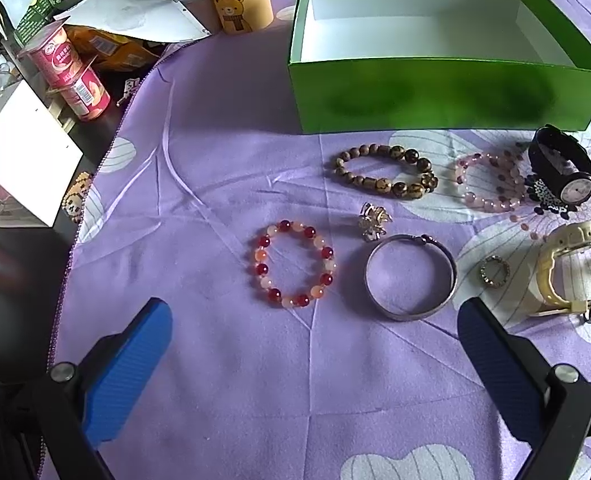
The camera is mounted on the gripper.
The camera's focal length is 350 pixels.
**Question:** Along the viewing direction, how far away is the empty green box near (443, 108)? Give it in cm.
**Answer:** About 23.8 centimetres from the camera.

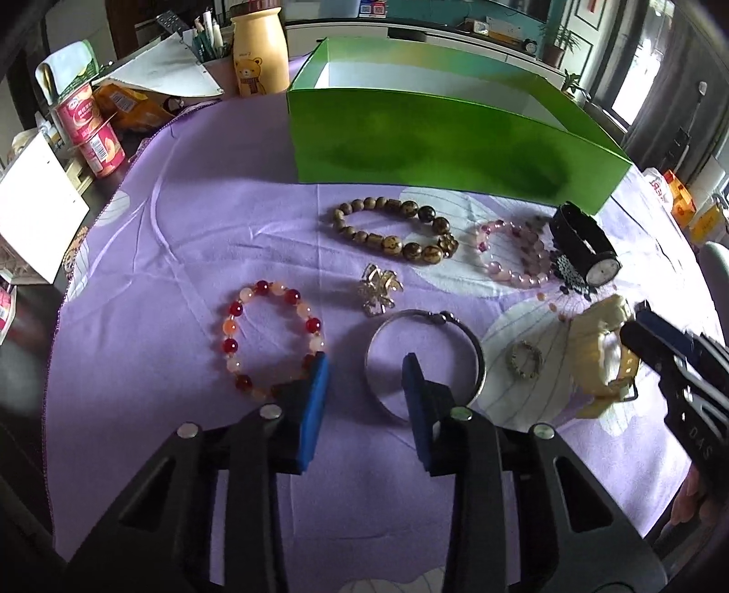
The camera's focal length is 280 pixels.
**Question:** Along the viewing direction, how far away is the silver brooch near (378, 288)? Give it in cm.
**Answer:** About 13.7 centimetres from the camera.

